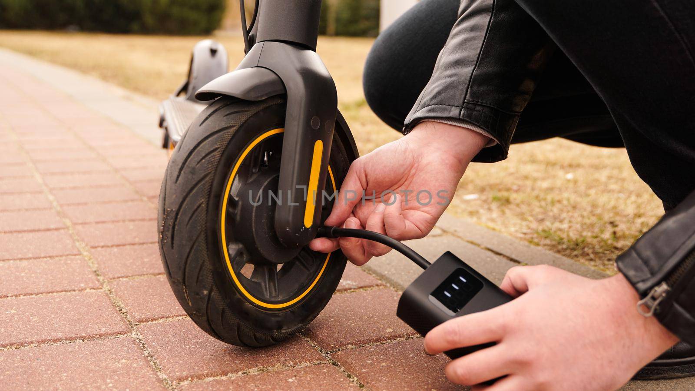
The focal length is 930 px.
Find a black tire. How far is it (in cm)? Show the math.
Location: (202, 226)
Edges: (217, 101), (242, 345)
Apparent span = sqrt((242 - 217)^2 + (345 - 101)^2) = 245 px
Real span ≈ 22.9 cm
Distance = focal length * real span / apparent span = 930 * 22.9 / 245 = 86.9 cm
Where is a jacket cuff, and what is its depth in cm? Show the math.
Location: (475, 117)
Edges: (412, 112), (511, 134)
Apparent span = sqrt((511 - 412)^2 + (134 - 112)^2) = 101 px
Real span ≈ 11.3 cm
Distance = focal length * real span / apparent span = 930 * 11.3 / 101 = 104.0 cm
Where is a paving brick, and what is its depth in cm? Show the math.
Location: (214, 352)
Edges: (147, 346), (324, 359)
Apparent span = sqrt((324 - 147)^2 + (359 - 346)^2) = 177 px
Real span ≈ 18.1 cm
Distance = focal length * real span / apparent span = 930 * 18.1 / 177 = 95.1 cm
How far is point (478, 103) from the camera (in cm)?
101.8
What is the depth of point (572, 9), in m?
0.85
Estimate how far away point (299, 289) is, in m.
0.96
